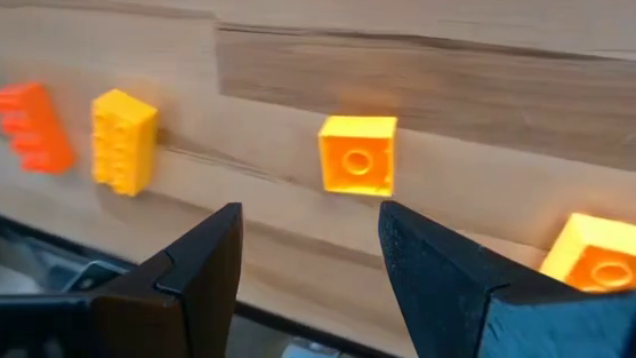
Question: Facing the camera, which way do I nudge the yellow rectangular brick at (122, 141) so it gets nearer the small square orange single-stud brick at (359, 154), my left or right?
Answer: left

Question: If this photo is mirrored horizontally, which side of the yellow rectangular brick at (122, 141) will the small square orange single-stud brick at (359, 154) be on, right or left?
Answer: left

